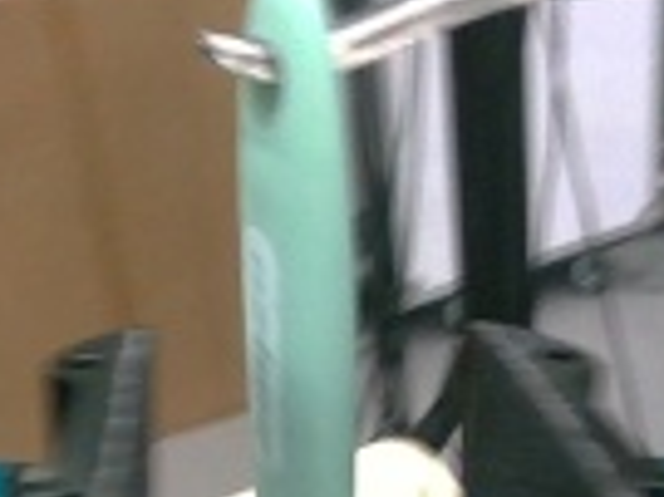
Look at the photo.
Looking at the pale green handle @ (292, 479) and the surface at (145, 238), the one further back is the surface at (145, 238).
In camera coordinates, the surface at (494, 199) has a depth of 1.5 m.
Out of the surface at (302, 105) and the surface at (140, 91), closest to the camera is the surface at (302, 105).
The distance from the camera to the surface at (66, 209) comes out to 1.9 m.
The actual distance between the surface at (145, 238) and the pale green handle @ (292, 479) is close to 1.9 m.
Weighing the surface at (440, 337) against the surface at (656, 450) for camera distance, the nearer is the surface at (656, 450).
Measured point to point, the surface at (440, 337) and the surface at (656, 450) are 0.6 m apart.
